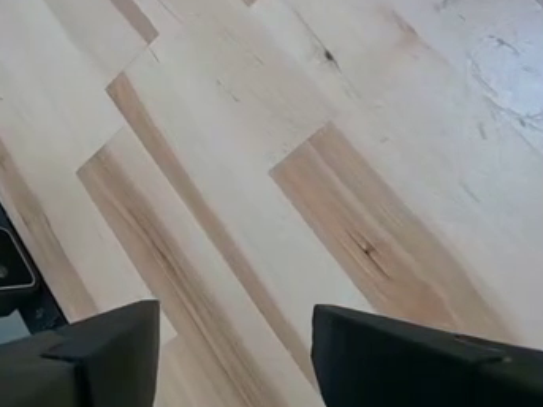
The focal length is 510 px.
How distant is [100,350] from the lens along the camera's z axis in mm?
66

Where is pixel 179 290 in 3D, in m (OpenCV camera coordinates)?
(-0.048, 0.045, 0.262)

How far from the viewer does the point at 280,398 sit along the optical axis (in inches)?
9.54

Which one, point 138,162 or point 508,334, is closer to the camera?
point 508,334

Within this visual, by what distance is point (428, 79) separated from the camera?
24.2cm

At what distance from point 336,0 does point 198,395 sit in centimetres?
20.4

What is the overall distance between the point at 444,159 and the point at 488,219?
0.031 meters

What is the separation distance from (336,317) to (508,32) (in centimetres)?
18.6

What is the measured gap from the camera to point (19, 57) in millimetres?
308

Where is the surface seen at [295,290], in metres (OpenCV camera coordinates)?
(0.010, 0.041, 0.247)

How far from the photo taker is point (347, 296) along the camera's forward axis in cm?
24.0

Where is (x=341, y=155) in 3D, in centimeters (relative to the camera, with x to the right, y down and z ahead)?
(3.1, -2.2, 24.8)

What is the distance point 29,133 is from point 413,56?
0.218 m

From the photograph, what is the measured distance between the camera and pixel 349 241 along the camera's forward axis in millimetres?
243

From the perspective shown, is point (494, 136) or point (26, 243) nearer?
point (494, 136)

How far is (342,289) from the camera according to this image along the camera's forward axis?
24.1 cm

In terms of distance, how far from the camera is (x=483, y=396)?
0.064 meters

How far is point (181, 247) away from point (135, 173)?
50 mm

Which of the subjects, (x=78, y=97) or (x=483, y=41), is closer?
(x=483, y=41)

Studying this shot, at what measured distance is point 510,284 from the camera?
0.737 ft

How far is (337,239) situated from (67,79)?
184 millimetres
